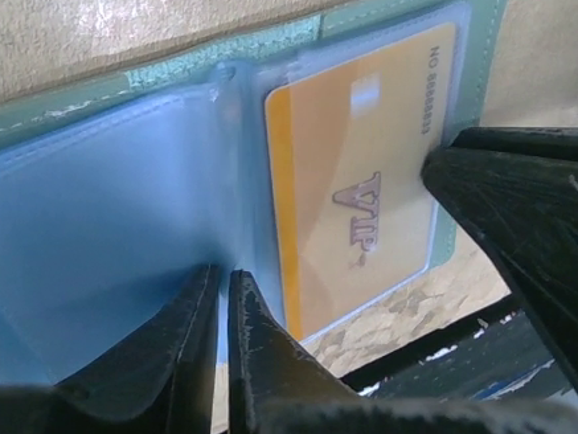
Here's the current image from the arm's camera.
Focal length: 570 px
- Looking at this photo, is the spot at x=312, y=385 or the tan-orange credit card at x=359, y=183 farther from where the picture was taken?
- The tan-orange credit card at x=359, y=183.
- Which is farther out, the spot at x=331, y=248 or the spot at x=466, y=406?
- The spot at x=331, y=248.
- Could you check if the spot at x=167, y=216 is closer to the camera than 8 cm?
- No.
- As seen in the photo, which lies farther from the camera: the spot at x=373, y=352 or the spot at x=323, y=123?
- The spot at x=373, y=352.
- what's the real distance the spot at x=331, y=248 to the tan-orange credit card at x=359, y=183
Report lengths in centimeters.
- 2.2 cm.
- I'd like the distance from the camera to the spot at x=46, y=357. Report lengths in centimeters.
- 12.9 cm.
